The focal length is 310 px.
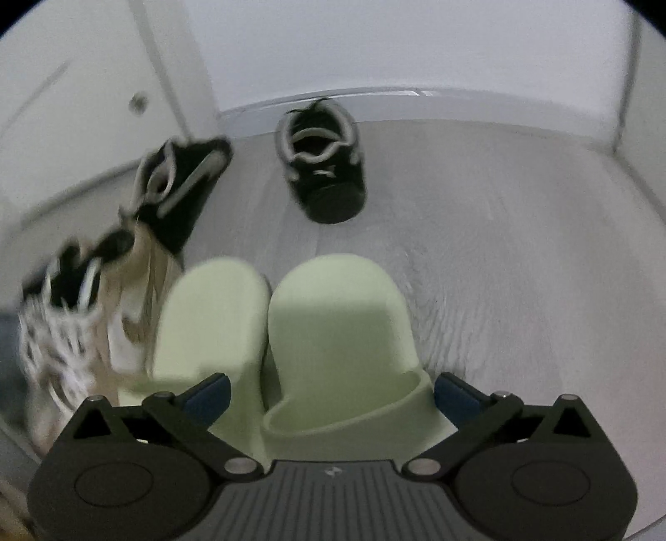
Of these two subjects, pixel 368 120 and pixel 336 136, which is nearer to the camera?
pixel 336 136

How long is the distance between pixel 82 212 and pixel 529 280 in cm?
77.5

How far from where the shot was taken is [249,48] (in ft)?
1.143

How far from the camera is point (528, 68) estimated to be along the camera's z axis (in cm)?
31.4

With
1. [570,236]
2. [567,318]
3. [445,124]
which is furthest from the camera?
[445,124]

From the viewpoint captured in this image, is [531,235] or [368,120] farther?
[368,120]

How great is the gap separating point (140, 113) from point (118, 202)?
178 millimetres

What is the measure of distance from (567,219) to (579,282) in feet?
0.313

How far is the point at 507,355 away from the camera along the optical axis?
0.213 metres

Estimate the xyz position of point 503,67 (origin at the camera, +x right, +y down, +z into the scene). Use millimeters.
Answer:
(255, -359, 327)

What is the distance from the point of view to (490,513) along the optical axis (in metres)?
0.039

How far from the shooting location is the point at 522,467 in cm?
5.0

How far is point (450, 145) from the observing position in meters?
0.385

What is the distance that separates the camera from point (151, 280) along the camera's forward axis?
0.233m

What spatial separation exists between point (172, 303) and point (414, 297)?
0.208m

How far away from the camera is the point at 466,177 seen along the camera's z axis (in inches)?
13.37

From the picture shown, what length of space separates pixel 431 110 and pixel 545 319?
36.8 centimetres

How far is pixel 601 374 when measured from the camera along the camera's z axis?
18.5 centimetres

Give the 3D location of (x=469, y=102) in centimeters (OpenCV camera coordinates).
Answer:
(20.8, -31.2, 38.6)

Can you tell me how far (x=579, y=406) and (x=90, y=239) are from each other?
24.44 inches

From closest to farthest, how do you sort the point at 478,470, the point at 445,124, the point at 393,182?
the point at 478,470, the point at 393,182, the point at 445,124

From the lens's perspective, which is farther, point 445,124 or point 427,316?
point 445,124

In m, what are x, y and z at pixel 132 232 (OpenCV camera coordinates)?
(-0.190, -0.063, 0.239)
